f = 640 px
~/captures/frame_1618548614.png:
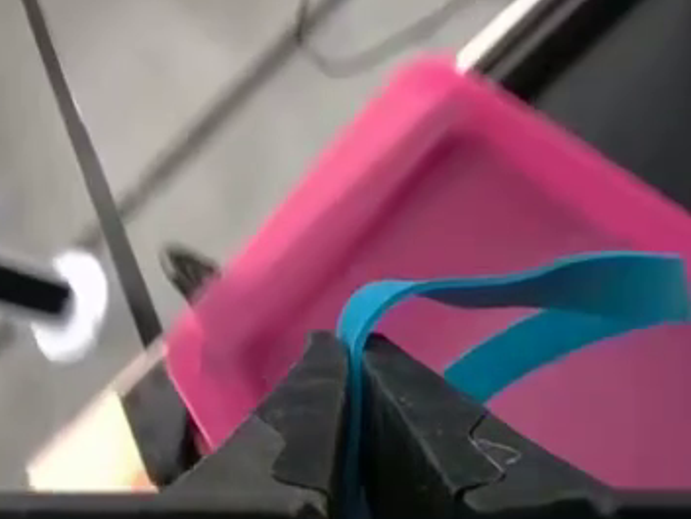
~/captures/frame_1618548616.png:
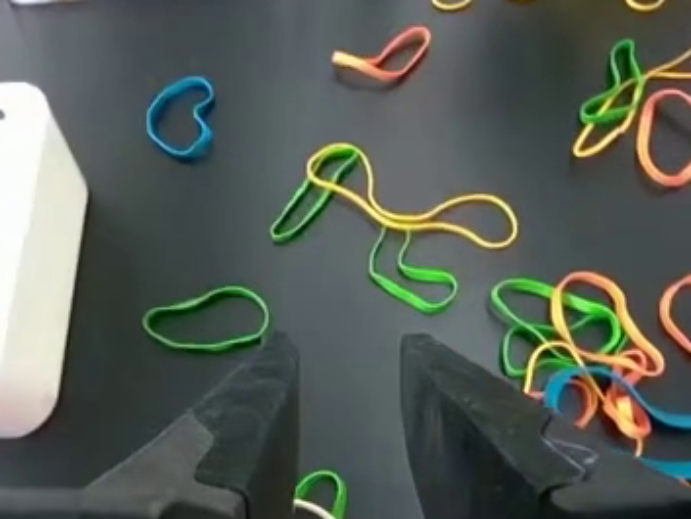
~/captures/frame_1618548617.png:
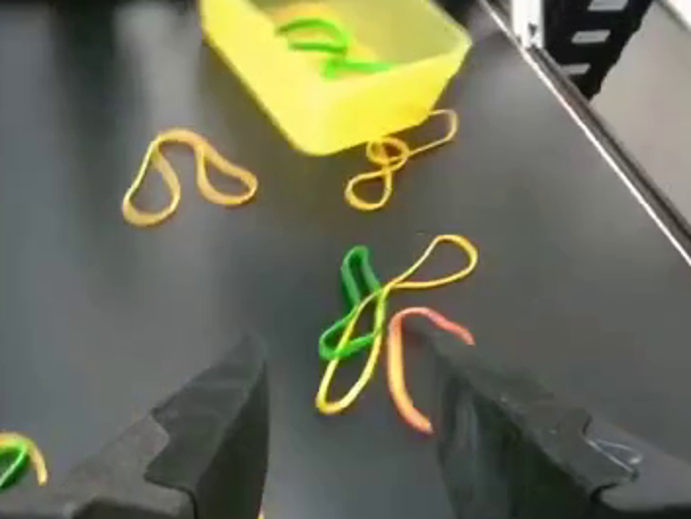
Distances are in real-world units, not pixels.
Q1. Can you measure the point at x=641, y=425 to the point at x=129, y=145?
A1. ~13.3 in

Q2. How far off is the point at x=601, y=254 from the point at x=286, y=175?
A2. ~8.2 in

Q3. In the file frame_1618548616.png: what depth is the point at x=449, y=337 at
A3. ~14.5 in

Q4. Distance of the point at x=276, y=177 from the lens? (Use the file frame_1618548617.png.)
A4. ~15.9 in

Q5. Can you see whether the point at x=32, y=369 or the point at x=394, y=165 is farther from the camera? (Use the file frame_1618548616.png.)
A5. The point at x=394, y=165

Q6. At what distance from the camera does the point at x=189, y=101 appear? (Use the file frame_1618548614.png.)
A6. ~69.4 in

